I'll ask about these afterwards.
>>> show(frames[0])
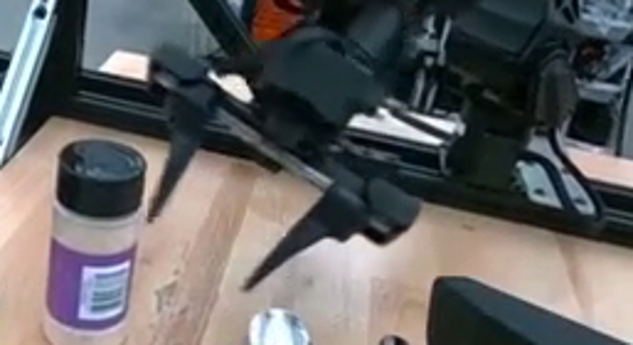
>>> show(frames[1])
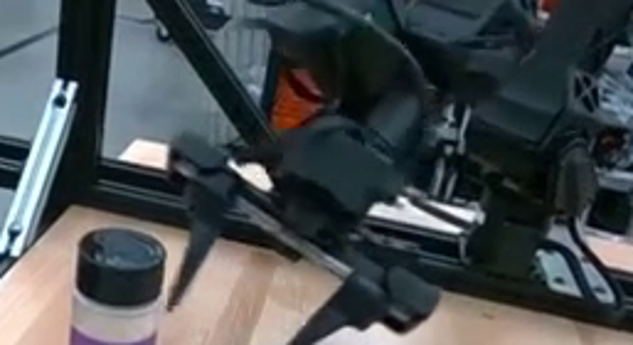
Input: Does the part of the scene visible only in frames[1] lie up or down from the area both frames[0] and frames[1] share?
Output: up
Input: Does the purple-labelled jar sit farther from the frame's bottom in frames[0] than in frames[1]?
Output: yes
